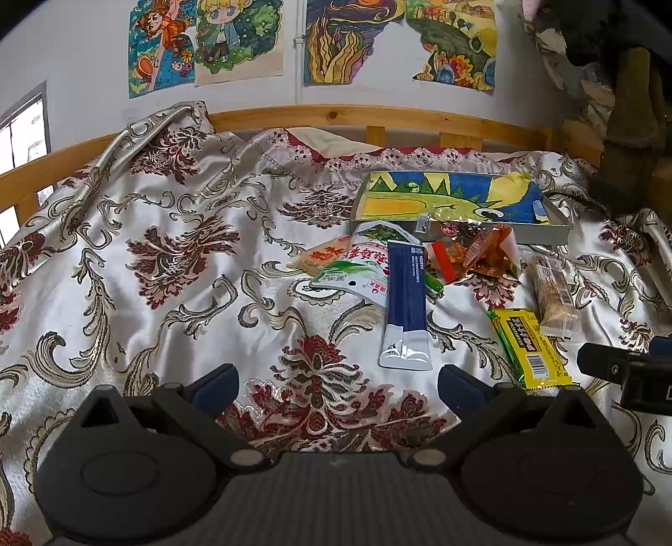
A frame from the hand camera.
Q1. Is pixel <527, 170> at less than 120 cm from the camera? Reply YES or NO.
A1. YES

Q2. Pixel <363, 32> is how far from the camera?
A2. Somewhere near 59.1 cm.

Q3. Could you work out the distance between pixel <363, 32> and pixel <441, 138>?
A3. approx 35.2 cm

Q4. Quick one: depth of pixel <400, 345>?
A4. Its depth is about 25.6 cm.

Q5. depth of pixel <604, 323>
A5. It's 24.7 cm away.

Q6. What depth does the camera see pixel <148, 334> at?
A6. 23.5 cm.

